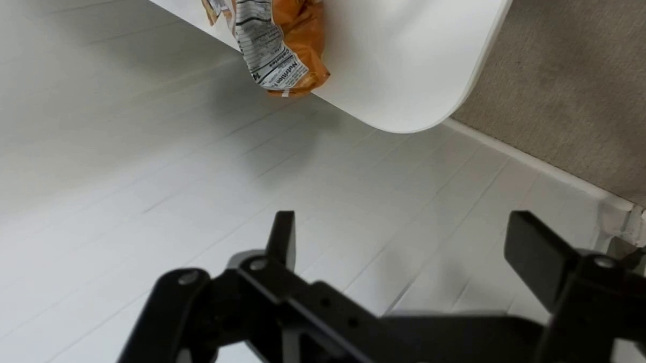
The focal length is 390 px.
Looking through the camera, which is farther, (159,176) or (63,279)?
(159,176)

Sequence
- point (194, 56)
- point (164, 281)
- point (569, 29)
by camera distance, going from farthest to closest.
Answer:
point (194, 56)
point (569, 29)
point (164, 281)

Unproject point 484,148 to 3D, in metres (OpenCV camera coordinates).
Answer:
(0.463, -0.095, 1.120)

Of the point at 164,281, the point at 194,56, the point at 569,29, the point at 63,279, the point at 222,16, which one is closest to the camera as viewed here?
the point at 164,281

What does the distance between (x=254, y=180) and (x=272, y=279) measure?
83.5 centimetres

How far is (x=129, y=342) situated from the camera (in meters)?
0.087

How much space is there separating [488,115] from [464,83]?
0.895 meters

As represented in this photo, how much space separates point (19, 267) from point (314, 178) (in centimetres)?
59.7

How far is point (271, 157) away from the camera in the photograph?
100.0 centimetres

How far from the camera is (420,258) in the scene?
80.1 cm

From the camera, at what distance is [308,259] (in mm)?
773

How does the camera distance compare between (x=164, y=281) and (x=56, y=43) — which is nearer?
(x=164, y=281)

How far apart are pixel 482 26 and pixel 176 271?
25.5cm

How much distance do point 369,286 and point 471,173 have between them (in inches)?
18.38

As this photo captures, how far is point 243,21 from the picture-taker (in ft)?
1.087

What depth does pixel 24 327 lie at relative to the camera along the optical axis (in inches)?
24.92

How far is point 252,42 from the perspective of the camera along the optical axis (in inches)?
13.56

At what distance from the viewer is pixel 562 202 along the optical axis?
97.2 centimetres

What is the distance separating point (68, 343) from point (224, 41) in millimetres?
528

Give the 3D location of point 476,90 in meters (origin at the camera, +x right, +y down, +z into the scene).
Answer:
(0.426, -0.254, 1.089)

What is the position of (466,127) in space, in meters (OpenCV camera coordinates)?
(0.428, -0.160, 1.168)

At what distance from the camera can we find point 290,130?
1.093 metres

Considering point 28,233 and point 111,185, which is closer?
point 28,233
